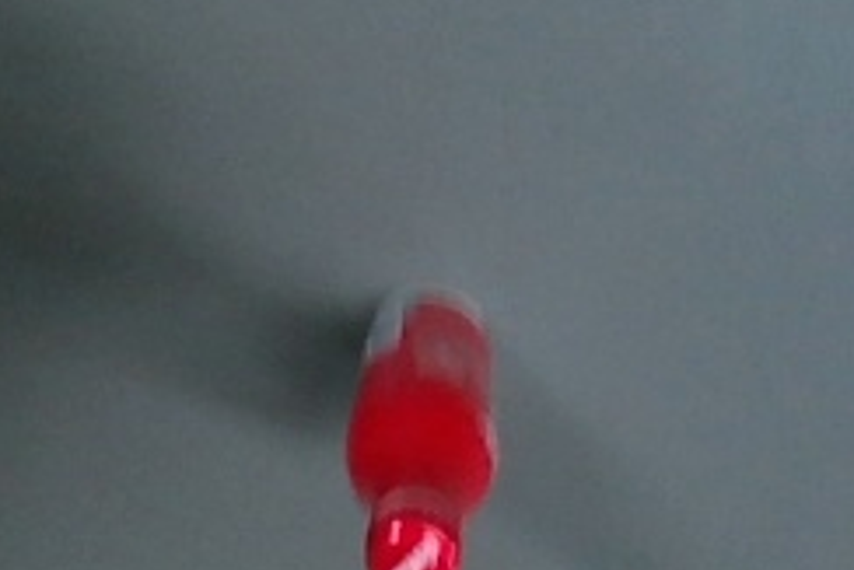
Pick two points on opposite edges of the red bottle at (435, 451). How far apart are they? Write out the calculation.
Real size: about 5.1 cm
Edge pixels: (348, 451), (498, 451)
Size in the image = 498 - 348 = 150 px
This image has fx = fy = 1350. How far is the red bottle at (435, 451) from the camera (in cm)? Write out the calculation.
Distance = focal length * real size / size in the image = 1350 * 5.1 / 150 = 45.9 cm
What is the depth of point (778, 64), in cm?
51.5
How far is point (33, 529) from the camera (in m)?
0.631
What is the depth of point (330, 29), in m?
0.532
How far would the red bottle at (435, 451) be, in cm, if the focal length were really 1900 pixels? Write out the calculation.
Distance = focal length * real size / size in the image = 1900 * 5.1 / 150 = 64.6 cm
